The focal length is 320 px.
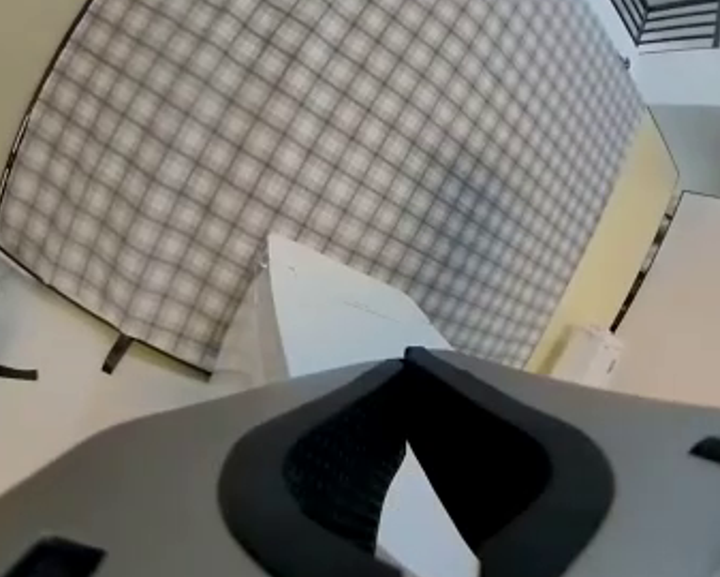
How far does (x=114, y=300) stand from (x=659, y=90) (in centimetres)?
353.5

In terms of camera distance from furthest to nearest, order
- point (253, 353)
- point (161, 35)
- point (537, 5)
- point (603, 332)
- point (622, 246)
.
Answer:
point (622, 246) > point (603, 332) > point (537, 5) > point (161, 35) > point (253, 353)

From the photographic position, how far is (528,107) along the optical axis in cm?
85.6

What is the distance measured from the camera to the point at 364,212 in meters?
0.827

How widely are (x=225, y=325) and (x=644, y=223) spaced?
2.092 meters

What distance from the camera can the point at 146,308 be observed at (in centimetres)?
78.4

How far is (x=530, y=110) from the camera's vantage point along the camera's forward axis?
0.863 meters

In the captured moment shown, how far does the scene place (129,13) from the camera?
511 mm

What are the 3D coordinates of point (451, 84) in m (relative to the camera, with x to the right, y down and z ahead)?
(0.248, -0.552, 0.740)

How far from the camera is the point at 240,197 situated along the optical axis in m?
0.738

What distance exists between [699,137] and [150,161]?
10.999 feet

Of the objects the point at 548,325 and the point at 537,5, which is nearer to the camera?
the point at 537,5

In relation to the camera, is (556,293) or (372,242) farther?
(556,293)

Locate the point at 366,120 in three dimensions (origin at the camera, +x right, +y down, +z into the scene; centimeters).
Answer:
(0.9, -41.2, 72.7)

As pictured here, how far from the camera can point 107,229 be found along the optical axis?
69.4 centimetres

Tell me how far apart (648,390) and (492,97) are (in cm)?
182.9

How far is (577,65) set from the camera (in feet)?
2.788

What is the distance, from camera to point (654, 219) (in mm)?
1467

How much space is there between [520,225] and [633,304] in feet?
4.408

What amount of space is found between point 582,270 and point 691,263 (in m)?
0.943

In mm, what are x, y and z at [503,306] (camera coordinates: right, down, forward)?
(544, 88, 1195)

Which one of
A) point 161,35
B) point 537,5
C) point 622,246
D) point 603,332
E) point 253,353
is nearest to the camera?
point 253,353

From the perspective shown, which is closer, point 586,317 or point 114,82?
point 114,82
